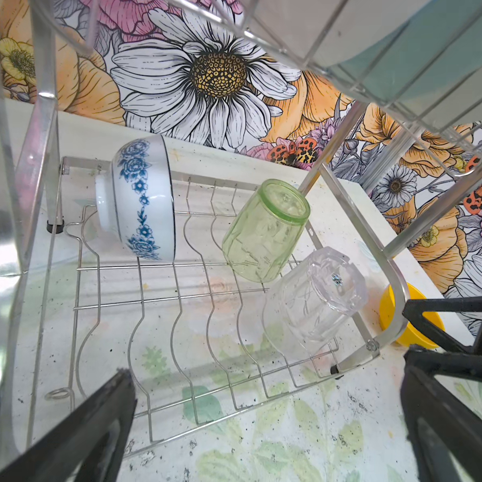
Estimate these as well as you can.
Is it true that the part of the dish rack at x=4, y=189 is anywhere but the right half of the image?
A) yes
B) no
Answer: A
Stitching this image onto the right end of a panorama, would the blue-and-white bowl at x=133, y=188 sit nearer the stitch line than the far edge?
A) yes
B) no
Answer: A
